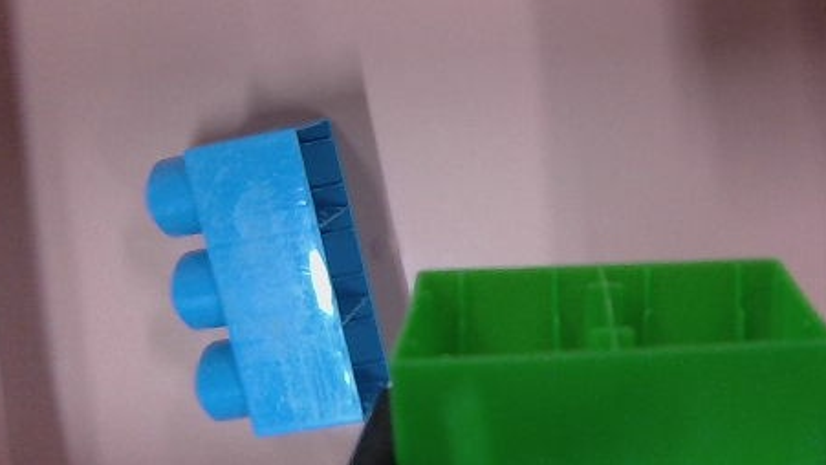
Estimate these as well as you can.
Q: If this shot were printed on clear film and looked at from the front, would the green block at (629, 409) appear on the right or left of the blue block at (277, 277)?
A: right
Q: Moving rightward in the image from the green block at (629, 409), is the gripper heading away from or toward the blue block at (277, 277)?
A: away from
